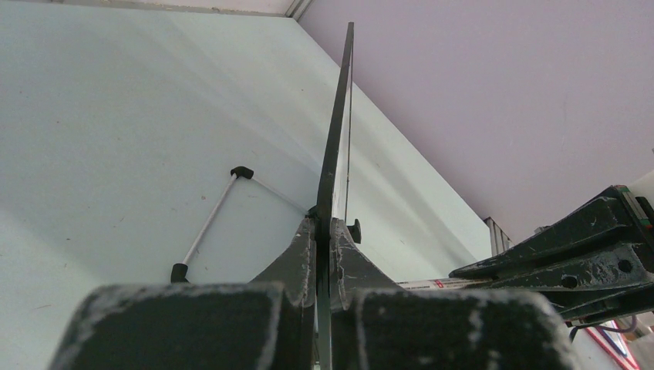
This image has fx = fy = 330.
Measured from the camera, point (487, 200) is 850 mm away.
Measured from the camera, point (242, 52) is 536 mm away.
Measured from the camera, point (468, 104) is 772 mm away.
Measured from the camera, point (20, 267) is 199 mm away.
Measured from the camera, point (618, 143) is 698 mm away.
